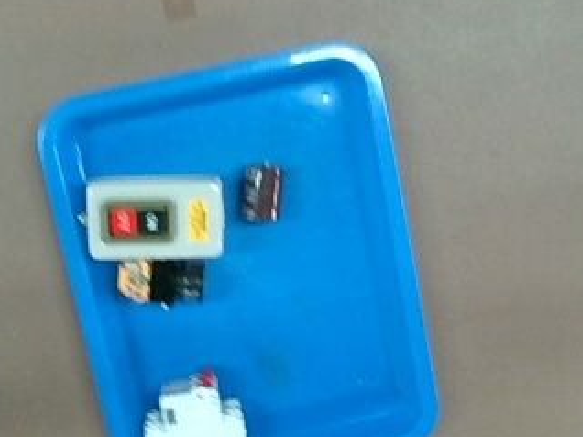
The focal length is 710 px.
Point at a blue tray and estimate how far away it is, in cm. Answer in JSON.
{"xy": [310, 325], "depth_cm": 58.5}
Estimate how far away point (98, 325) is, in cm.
54.8
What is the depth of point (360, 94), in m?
0.537
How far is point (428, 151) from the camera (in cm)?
56.7
